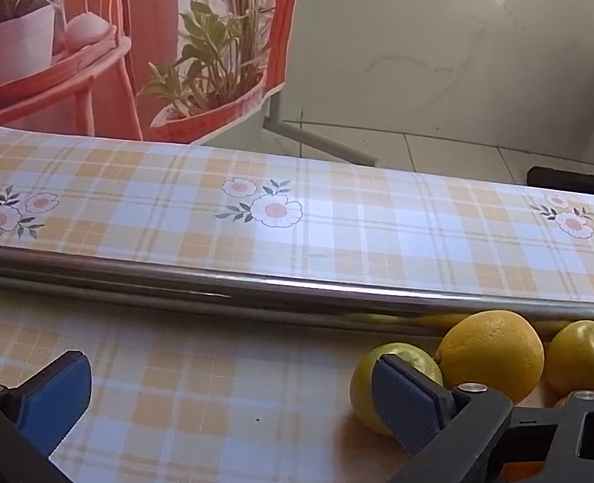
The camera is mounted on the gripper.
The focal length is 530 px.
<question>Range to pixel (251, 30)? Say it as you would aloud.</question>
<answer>one thousand six millimetres</answer>
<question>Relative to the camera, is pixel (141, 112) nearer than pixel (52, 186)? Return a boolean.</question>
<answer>false</answer>
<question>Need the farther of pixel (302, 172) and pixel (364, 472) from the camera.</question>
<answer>pixel (302, 172)</answer>
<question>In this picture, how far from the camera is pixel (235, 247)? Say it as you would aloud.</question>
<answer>three hundred sixty-three millimetres</answer>
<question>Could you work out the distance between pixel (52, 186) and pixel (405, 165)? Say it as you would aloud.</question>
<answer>one thousand one hundred one millimetres</answer>
